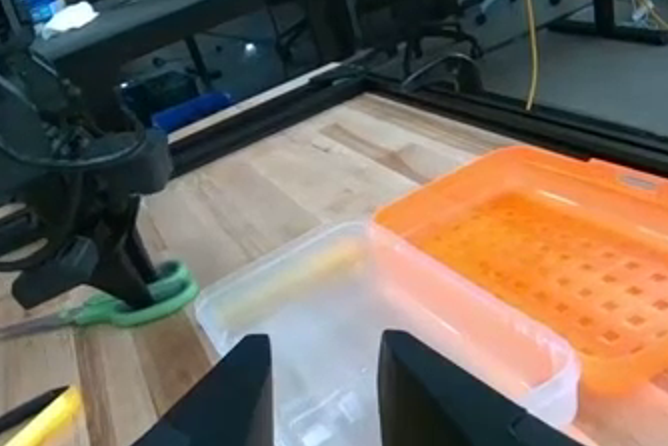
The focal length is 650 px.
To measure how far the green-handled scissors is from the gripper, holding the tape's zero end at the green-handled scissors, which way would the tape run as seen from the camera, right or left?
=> right
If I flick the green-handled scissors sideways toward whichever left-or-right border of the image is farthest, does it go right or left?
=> right
